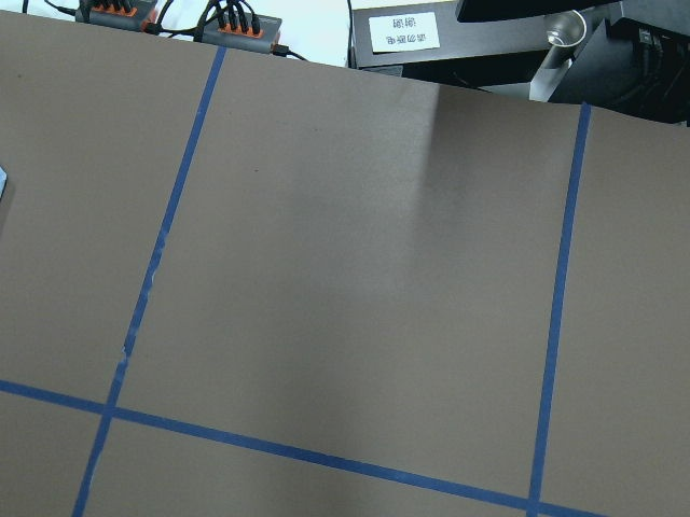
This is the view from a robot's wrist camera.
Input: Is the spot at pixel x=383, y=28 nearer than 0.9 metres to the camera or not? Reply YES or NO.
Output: YES
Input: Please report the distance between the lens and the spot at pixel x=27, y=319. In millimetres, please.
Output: About 495 millimetres from the camera.
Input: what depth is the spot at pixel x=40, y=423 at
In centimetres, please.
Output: About 47.3 centimetres from the camera.
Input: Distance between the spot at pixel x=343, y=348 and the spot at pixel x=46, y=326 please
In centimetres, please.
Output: It's about 29.5 centimetres.
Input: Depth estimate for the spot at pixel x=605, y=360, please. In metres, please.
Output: I'd estimate 0.475 metres.
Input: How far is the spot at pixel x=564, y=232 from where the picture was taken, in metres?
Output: Somewhere near 0.503 metres.
